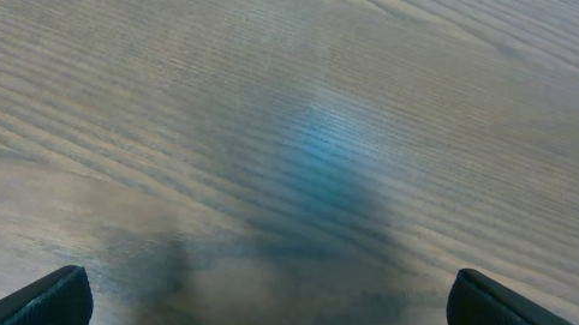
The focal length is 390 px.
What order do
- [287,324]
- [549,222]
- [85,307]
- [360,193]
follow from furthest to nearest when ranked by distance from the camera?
[549,222] → [360,193] → [287,324] → [85,307]

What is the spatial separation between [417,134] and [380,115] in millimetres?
25

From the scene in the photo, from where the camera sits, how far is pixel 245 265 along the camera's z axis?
178 millimetres

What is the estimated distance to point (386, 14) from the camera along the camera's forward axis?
0.278 meters

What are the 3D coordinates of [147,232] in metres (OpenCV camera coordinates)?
(-0.064, 0.031, 0.174)

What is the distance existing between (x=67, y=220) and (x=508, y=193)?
0.766 feet

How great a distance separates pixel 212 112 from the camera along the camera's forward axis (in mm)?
209

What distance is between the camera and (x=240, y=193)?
19.3 centimetres

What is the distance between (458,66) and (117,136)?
22.4 centimetres

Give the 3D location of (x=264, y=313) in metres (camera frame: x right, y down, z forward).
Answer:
(-0.011, 0.066, 0.171)

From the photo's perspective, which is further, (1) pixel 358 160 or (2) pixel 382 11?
(2) pixel 382 11

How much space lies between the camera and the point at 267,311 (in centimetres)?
17.2

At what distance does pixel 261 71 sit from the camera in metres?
0.229

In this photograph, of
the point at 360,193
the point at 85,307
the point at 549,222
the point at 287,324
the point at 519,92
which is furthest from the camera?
the point at 519,92

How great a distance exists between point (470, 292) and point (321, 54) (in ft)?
0.610

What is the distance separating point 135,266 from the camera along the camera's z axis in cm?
16.6

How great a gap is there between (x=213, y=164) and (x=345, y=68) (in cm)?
10.7

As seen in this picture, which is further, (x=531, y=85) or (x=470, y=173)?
(x=531, y=85)

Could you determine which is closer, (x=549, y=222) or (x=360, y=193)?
(x=360, y=193)

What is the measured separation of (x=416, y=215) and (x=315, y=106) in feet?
0.267

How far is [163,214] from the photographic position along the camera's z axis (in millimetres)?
179

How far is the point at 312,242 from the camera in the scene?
190 millimetres

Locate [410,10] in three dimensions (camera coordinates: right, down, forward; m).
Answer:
(0.088, -0.112, 0.286)
